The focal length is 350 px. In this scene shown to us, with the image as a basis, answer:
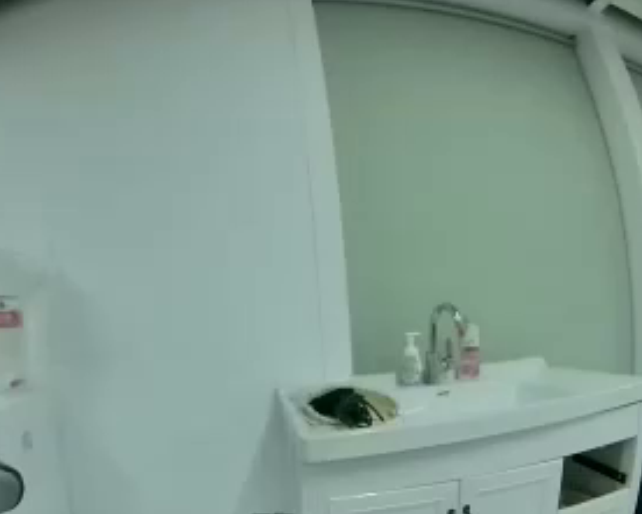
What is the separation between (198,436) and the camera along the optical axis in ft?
3.258

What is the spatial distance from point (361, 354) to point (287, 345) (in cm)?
30.4

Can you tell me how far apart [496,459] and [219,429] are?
816 mm

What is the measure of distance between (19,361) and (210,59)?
1295mm

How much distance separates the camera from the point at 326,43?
1.508m

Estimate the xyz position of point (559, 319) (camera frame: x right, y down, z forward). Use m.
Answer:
(1.049, 0.227, 1.410)

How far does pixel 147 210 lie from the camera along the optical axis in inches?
44.18

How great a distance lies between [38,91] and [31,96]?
0.116ft

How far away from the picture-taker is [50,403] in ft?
3.048

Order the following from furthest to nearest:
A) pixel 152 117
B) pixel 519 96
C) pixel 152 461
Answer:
pixel 519 96
pixel 152 117
pixel 152 461

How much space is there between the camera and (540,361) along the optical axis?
1223 mm

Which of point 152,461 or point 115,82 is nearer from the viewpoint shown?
point 152,461

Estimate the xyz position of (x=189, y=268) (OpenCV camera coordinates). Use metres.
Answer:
(-0.426, 0.028, 1.101)

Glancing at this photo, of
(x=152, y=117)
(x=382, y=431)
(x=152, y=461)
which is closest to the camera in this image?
(x=382, y=431)

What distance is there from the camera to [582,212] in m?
1.557

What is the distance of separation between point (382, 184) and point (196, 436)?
44.96 inches

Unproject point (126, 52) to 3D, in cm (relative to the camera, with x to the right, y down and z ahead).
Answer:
(-73.0, -85.7, 123.8)

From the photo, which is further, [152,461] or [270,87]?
[270,87]

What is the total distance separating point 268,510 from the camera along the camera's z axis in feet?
3.179

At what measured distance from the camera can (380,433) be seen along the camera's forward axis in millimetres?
586

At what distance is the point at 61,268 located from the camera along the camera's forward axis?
104.3cm

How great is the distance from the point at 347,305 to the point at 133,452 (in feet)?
2.909

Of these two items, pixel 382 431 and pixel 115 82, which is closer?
pixel 382 431
